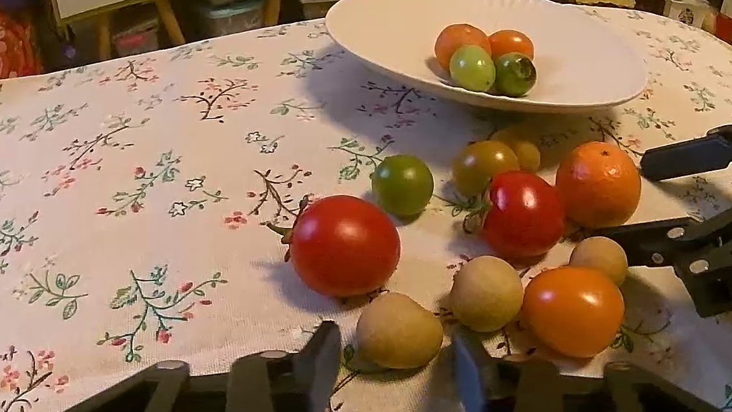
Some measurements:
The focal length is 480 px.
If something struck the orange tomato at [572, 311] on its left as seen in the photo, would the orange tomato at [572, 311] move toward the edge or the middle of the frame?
the edge
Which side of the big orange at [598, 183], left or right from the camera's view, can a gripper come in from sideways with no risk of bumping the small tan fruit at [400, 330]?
right
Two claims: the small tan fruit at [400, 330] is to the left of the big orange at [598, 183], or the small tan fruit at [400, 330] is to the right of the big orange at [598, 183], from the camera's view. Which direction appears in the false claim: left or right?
right
